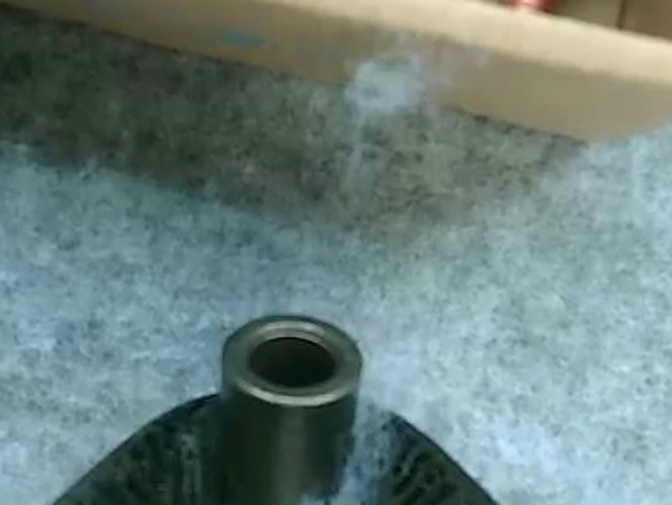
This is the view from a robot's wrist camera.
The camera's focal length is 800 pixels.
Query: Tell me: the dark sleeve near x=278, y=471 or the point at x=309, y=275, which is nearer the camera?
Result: the dark sleeve near x=278, y=471
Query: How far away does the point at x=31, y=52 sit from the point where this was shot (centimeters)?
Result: around 14.2 cm
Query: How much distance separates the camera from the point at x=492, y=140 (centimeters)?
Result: around 14.0 cm
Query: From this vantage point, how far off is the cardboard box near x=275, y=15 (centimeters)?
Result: around 9.8 cm
